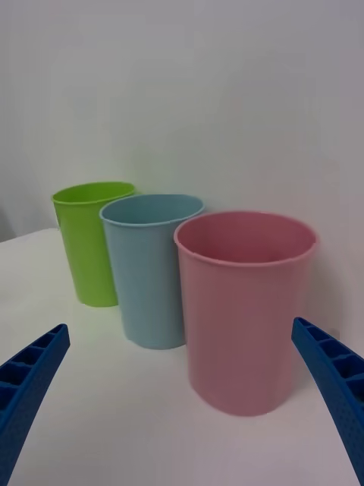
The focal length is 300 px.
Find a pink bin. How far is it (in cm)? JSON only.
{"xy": [246, 307], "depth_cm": 30.6}
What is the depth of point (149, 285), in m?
0.437
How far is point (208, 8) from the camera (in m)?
0.399
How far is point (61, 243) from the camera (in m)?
0.946
